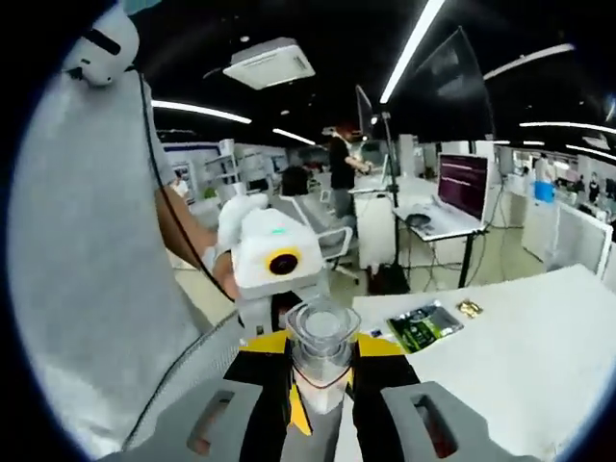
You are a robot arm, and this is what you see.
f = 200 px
(1) is the surface at (367,259) further away than 3.8 m from cam
1: Yes
2: No
Solution: 2
(2) Estimate the camera's range to the surface at (470,132).
1: 0.41 m
2: 0.74 m
Solution: 1
(3) What's the camera's distance to the surface at (397,297)?
1: 0.50 m
2: 0.79 m
Solution: 1
(4) please estimate depth for the surface at (214,315)
1: 0.77 m
2: 1.62 m
3: 3.41 m
Solution: 2
